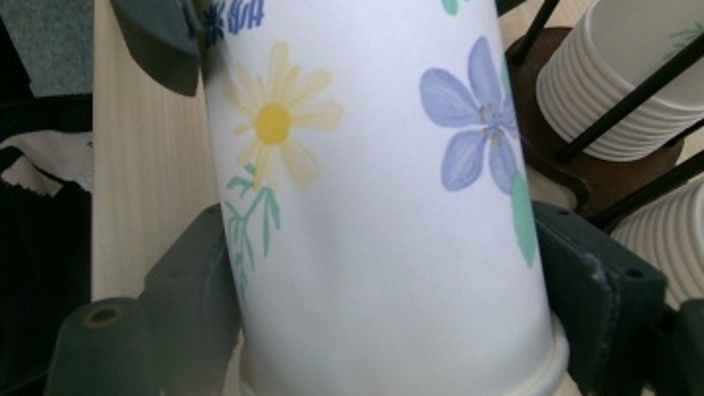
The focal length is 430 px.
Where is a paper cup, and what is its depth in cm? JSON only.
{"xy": [405, 343], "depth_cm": 6.2}
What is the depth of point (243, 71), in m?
0.07
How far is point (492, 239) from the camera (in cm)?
6.6
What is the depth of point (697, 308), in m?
0.06
